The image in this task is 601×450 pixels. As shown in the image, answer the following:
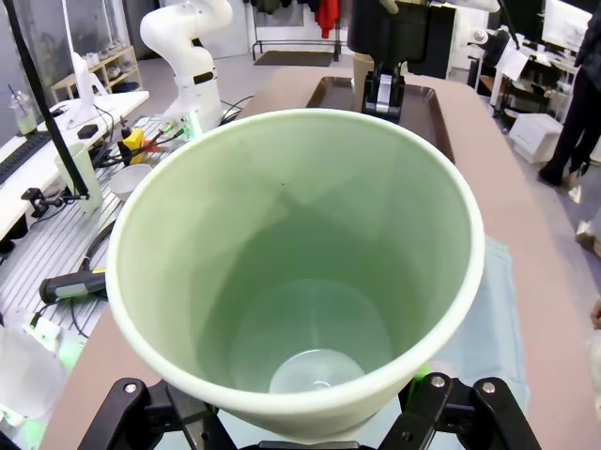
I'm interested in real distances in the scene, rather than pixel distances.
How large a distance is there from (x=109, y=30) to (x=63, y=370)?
3891mm

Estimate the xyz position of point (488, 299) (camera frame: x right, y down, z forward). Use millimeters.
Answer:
(196, 71, 322)

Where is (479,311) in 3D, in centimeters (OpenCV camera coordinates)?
(18.3, 8.3, 31.9)

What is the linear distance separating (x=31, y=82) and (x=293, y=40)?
3.876 metres

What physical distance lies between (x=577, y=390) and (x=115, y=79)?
3651 mm

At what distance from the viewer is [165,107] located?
114.22 inches

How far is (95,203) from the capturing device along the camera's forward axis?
719mm

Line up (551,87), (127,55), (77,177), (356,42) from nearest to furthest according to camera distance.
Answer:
(356,42), (77,177), (551,87), (127,55)

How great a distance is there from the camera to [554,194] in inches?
74.23

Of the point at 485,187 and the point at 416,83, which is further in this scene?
the point at 416,83

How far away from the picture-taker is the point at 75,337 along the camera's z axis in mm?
480

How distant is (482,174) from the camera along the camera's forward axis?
523 millimetres

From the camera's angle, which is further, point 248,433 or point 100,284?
point 100,284

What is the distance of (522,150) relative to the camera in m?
2.183

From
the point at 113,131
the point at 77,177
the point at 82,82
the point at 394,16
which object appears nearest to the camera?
the point at 394,16

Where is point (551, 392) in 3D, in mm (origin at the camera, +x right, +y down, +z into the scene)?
(256, 166, 259)

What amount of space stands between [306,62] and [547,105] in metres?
2.619

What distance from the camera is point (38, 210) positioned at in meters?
0.708

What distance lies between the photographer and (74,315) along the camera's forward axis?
0.521m

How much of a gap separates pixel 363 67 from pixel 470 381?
1.467ft

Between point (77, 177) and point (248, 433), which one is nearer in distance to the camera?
point (248, 433)

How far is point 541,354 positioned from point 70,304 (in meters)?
0.745

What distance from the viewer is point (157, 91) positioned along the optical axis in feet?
10.725
